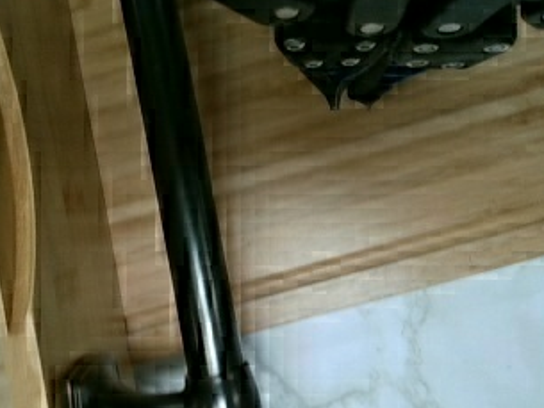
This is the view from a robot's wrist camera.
Say the depth of the handle seen at (181, 216). Measure in cm. Format: JSON Answer: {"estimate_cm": 20.4}
does the surface at (195, 59) exceed 60 centimetres in distance from the camera
Format: JSON Answer: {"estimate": false}
If I'm looking through this camera, how far away is the surface at (163, 122)? Measure in cm. Format: JSON Answer: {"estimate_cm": 20.6}
Please report the distance between the lens and the surface at (211, 40). Measure in cm. Format: JSON Answer: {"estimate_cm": 26.5}
